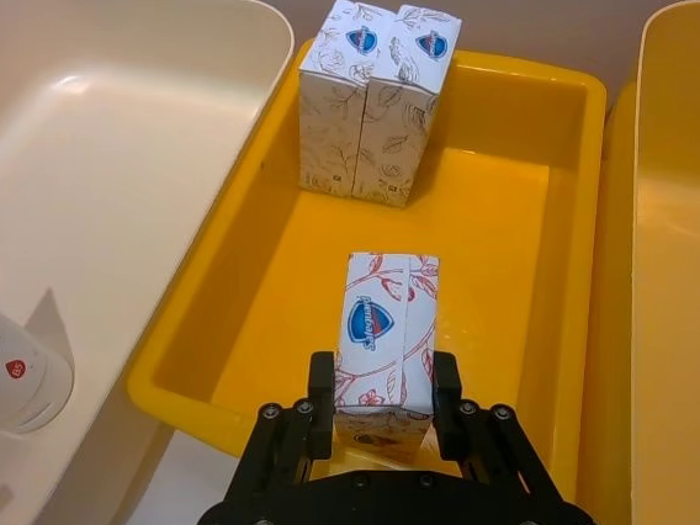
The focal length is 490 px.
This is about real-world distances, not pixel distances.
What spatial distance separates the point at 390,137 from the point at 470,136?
0.087 meters

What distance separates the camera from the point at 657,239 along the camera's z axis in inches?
11.69

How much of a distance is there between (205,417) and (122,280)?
0.507ft

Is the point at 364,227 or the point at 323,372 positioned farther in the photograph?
the point at 364,227

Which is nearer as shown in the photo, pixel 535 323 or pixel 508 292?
pixel 535 323

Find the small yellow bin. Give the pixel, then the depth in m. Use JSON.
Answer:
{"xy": [518, 213], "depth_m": 0.311}

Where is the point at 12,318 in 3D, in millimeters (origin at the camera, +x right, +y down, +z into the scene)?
(-209, 35, 298)

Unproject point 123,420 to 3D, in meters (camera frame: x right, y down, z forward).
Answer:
(-0.098, 0.069, 0.208)

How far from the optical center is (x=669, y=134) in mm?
284

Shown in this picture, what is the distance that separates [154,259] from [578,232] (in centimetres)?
25.0

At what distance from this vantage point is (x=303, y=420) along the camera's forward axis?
0.467 feet

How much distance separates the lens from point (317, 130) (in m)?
0.272

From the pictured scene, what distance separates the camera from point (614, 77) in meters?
0.280

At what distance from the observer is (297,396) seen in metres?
0.262

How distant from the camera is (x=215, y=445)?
0.610 feet

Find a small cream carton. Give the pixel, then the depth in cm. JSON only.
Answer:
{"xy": [388, 329], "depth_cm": 16.2}

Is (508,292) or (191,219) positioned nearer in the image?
(508,292)

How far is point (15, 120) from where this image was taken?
37.5cm

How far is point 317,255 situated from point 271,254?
1.11 inches
